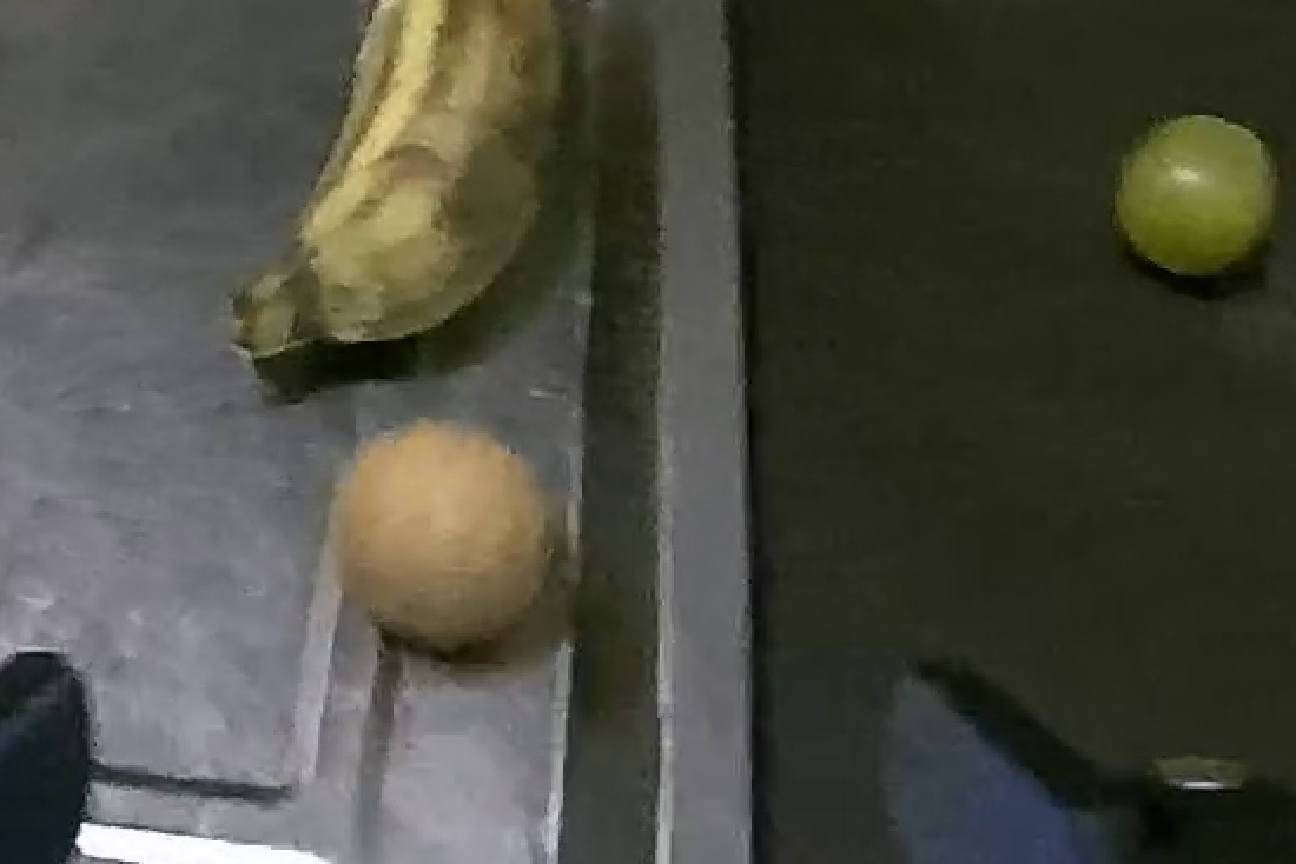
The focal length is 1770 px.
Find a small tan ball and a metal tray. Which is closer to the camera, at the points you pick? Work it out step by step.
Small tan ball: at (444, 537), depth ≈ 21.2 cm
Metal tray: at (660, 434), depth ≈ 23.6 cm
Compare the depths: 21.2 < 23.6
Closer: small tan ball
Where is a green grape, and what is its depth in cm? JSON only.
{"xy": [1195, 191], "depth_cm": 26.9}
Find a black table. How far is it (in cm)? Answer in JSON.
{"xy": [1292, 650], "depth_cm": 23.1}
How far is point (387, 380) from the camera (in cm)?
25.9
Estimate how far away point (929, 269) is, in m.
0.28
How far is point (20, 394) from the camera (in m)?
0.26
